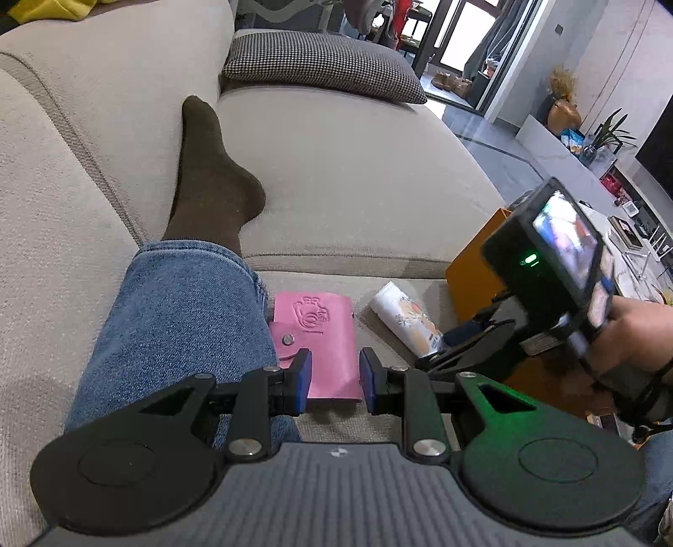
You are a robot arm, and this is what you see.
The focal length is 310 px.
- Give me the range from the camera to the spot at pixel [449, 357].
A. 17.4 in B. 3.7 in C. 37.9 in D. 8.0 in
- D
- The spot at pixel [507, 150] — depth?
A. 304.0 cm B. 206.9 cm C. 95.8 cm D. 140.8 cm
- B
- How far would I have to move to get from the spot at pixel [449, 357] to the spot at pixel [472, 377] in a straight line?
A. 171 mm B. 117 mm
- B
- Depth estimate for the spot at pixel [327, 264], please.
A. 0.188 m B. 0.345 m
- B
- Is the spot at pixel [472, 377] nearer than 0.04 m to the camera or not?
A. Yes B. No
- B
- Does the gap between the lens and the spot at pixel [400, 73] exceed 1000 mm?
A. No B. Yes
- A
